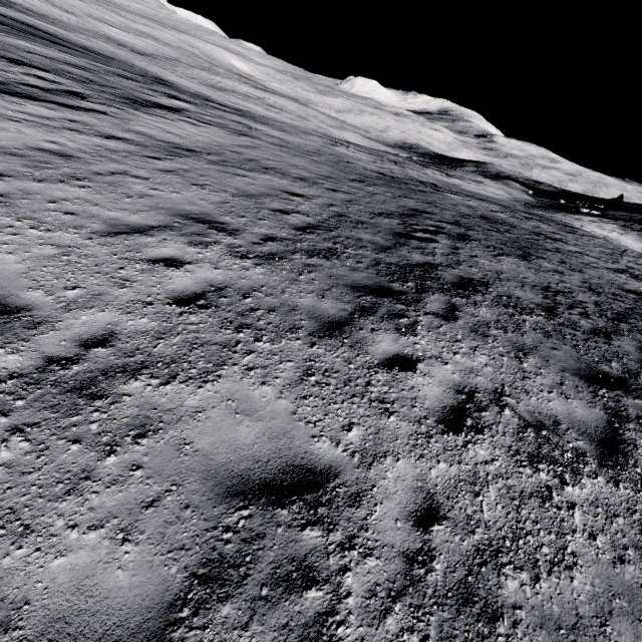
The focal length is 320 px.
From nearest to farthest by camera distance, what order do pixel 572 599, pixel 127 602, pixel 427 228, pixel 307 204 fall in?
pixel 127 602
pixel 572 599
pixel 307 204
pixel 427 228

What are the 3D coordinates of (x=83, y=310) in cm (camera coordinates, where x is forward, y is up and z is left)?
(415, 14, 307)

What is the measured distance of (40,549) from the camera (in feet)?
7.59

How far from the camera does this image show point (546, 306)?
7.81 m

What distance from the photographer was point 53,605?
6.93 ft

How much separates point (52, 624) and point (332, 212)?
9714mm

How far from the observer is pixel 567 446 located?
420cm

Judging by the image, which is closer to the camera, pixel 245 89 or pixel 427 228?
pixel 427 228

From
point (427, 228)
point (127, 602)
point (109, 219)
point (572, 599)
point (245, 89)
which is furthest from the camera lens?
point (245, 89)

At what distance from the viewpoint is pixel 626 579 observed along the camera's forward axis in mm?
3092

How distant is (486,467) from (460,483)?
44 centimetres

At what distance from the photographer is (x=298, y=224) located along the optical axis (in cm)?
834

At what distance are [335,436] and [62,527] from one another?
7.98ft

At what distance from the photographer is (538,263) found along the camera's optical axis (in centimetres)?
1084

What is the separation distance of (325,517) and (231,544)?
84 centimetres

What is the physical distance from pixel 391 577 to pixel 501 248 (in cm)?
1116

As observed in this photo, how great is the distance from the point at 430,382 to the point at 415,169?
27.3m

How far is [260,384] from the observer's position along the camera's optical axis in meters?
3.89

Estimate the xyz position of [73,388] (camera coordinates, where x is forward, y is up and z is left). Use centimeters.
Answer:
(334, -71, 258)

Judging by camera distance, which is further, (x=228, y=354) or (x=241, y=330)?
(x=241, y=330)

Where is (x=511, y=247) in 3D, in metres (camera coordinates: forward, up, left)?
(11.66, 2.68, -6.90)

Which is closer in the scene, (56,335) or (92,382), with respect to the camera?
(92,382)

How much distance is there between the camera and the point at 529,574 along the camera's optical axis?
296 centimetres
